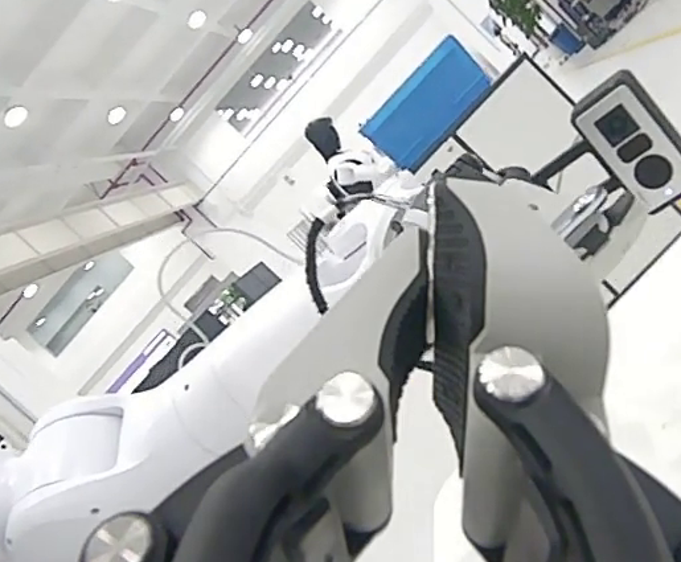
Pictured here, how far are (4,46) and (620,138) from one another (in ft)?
17.083

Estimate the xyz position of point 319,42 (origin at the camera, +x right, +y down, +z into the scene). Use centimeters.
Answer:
(-17.5, -241.1, 620.4)

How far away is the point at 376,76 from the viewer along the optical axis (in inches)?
235.43

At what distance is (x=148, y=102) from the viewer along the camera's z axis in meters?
6.405

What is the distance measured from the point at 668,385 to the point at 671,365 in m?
0.020

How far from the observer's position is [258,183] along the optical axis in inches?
247.34

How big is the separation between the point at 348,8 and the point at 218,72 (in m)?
1.479

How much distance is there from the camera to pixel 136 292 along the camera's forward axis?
6.394 meters

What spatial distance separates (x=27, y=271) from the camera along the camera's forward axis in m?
5.728

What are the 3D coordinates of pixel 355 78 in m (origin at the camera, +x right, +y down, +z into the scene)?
(0.181, -1.976, 5.984)

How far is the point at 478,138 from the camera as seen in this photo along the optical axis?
7.163 feet

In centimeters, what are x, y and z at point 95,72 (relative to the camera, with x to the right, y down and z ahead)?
(-213.2, -185.5, 557.9)

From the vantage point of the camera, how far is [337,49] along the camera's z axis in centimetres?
596.7

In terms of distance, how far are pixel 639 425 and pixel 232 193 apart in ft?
20.018

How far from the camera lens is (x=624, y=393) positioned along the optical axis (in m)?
0.505

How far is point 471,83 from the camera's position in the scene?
2.259m
